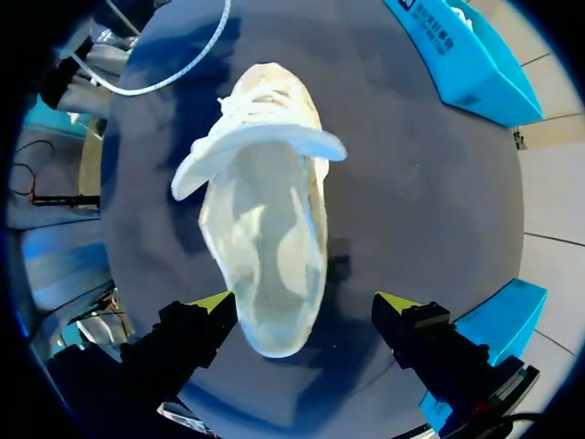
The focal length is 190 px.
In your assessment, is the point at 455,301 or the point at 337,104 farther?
the point at 455,301

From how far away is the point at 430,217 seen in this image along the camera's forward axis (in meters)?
0.24

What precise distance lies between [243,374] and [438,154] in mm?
481

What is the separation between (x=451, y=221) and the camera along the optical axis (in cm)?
24.0

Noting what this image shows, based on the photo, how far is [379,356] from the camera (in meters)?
0.26

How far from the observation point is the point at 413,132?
0.735ft

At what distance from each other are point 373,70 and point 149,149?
36.2cm

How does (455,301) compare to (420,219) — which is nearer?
(420,219)

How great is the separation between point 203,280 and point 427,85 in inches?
18.55

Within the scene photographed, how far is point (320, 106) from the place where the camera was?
0.21 meters

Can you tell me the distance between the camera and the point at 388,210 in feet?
0.76

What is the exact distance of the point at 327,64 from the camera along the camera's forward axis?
20.7 cm

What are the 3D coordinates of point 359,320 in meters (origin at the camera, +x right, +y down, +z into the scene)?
(0.078, 0.137, 0.245)

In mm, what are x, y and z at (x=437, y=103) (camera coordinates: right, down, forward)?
(224, -206, 221)

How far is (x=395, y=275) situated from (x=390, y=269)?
14mm

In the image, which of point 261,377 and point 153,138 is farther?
point 261,377

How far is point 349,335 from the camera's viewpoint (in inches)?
9.74
